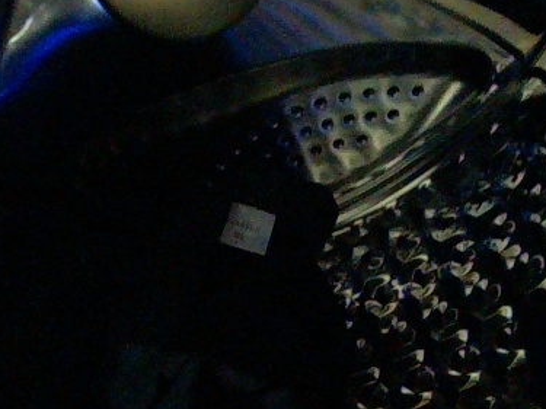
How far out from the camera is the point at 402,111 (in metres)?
0.448

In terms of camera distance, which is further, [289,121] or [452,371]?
[289,121]

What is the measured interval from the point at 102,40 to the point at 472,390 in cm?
30.3

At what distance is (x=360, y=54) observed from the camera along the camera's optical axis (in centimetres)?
40.7

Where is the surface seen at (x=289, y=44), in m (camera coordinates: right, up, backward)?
(0.010, 0.106, -0.385)

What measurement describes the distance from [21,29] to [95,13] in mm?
48

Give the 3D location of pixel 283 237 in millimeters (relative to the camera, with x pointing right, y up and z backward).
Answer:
(6, -22, -381)

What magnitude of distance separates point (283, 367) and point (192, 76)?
19.4 centimetres

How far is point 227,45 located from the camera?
0.371m

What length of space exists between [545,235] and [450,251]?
2.59 inches

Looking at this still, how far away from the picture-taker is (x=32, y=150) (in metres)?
0.392

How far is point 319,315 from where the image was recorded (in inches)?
15.32

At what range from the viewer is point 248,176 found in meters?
0.398

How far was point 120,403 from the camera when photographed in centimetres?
29.2

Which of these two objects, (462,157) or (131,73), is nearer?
(131,73)

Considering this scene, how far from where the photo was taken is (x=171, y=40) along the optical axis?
0.356 meters
